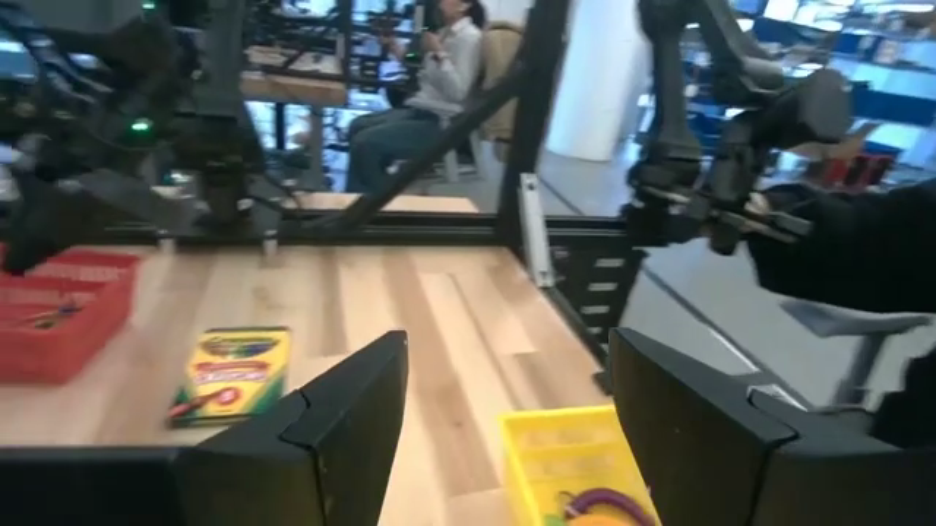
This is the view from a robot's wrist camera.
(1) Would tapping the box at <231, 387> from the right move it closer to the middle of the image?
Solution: No
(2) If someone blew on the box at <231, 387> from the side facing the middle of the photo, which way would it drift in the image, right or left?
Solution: Left
